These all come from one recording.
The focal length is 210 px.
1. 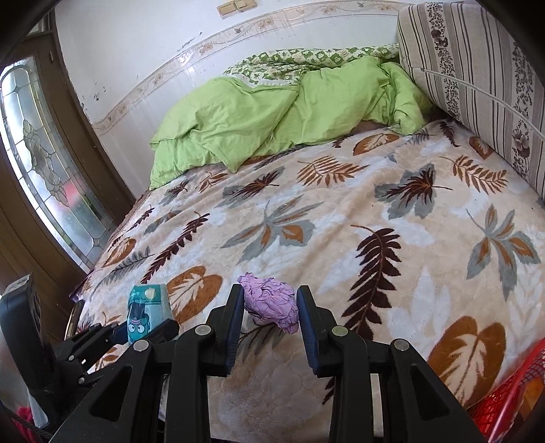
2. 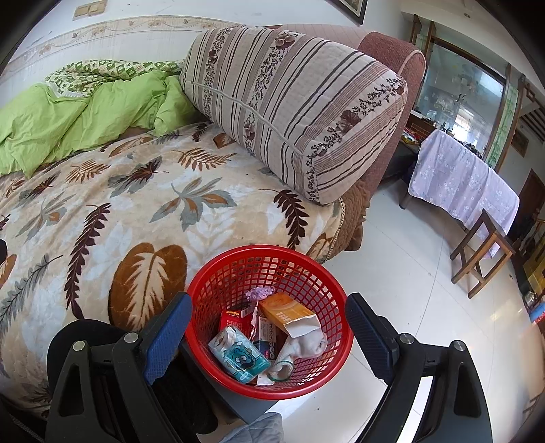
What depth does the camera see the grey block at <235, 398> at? 27.5 centimetres
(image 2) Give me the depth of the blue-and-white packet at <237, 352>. 24.3 centimetres
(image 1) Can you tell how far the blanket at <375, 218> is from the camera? 27.6 centimetres
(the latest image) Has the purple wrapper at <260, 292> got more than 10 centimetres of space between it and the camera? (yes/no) yes
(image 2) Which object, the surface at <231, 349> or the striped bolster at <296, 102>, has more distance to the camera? the striped bolster at <296, 102>
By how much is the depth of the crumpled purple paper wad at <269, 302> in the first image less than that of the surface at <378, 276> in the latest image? 80.1 centimetres
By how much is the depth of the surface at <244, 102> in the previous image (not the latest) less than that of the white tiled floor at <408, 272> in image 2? 39.1 centimetres
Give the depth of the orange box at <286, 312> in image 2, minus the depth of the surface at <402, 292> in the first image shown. 9.9 centimetres
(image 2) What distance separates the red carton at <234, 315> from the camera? 33.2 centimetres
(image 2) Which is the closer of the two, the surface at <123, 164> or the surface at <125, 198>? the surface at <125, 198>
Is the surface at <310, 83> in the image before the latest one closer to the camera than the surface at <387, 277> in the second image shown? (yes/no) yes
